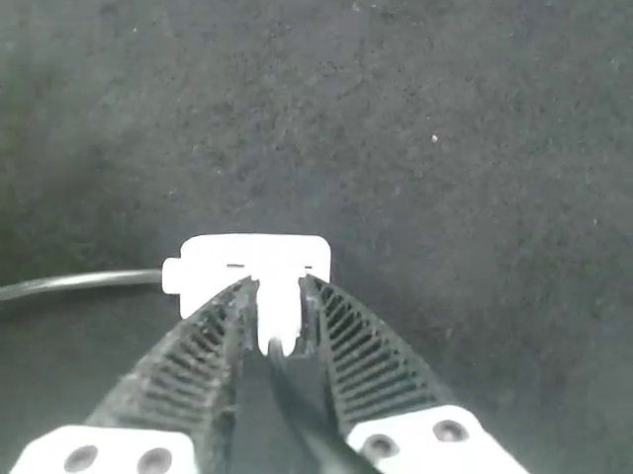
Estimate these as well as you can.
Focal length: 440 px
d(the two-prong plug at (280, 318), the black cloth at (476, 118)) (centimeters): 9.7
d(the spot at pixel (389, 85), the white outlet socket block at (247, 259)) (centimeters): 7.7
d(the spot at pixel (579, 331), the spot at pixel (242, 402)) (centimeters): 12.9
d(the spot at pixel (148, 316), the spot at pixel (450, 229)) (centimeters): 11.2
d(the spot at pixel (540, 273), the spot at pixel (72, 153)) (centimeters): 17.0
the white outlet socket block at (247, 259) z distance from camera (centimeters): 13.7
